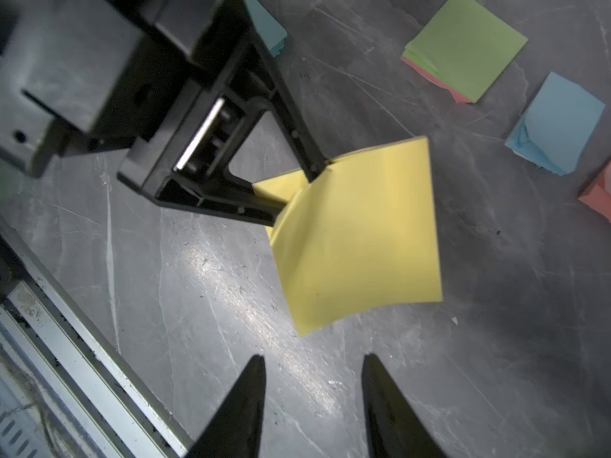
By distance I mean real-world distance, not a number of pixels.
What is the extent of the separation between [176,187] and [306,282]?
0.066m

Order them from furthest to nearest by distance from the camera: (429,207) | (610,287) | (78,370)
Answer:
(78,370)
(610,287)
(429,207)

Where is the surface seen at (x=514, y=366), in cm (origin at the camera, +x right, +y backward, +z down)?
(17.1, -21.1, 10.5)

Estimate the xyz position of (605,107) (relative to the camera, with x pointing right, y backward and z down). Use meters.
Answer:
(0.253, -0.212, -0.096)

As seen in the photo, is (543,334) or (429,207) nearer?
(429,207)

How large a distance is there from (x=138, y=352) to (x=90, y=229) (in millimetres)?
120

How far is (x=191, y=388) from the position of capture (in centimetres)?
23.7

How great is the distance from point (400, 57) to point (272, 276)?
0.713 ft

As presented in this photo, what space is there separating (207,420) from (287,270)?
7.85 inches

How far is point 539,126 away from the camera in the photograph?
20.8 centimetres

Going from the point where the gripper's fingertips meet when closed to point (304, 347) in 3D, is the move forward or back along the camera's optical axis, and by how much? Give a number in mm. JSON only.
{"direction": "forward", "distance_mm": 132}

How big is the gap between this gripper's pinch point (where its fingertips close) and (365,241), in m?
0.054

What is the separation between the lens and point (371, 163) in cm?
10.7

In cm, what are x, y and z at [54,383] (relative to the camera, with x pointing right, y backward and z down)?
(-23.9, -24.9, 13.7)

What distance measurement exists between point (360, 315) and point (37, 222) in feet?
1.073

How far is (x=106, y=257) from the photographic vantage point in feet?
0.819

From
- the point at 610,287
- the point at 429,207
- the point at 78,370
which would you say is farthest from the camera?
the point at 78,370

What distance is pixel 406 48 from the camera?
0.220 meters

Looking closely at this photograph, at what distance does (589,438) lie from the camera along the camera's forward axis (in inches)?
8.05

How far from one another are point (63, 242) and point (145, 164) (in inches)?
9.97

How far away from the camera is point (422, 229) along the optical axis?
111 millimetres

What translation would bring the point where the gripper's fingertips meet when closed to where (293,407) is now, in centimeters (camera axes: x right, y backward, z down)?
(-1.1, -13.1, 9.6)

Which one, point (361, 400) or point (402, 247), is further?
point (361, 400)

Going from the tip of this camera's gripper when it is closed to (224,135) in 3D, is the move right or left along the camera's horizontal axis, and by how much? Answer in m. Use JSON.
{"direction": "left", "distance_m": 0.030}

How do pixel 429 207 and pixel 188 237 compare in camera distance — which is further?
pixel 188 237

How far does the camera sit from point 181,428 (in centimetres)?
23.6

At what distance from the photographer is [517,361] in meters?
0.211
